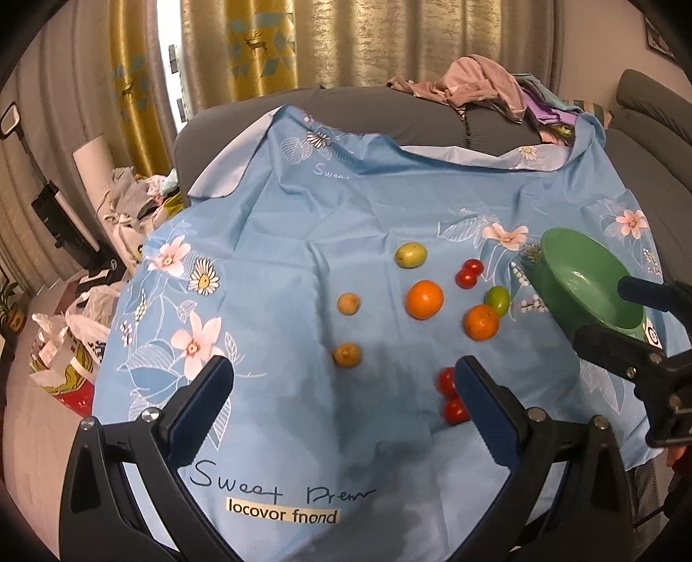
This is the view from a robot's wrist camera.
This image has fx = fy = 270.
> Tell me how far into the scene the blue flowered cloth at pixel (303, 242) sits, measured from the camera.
0.359 m, roughly.
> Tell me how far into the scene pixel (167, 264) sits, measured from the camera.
0.379 m, roughly.
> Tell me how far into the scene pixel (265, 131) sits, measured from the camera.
0.505 m, roughly.
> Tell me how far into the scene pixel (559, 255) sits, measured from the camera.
0.334 m, roughly.
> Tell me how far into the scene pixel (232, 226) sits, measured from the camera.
0.426 m, roughly.
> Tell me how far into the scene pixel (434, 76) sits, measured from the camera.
0.829 m, roughly.
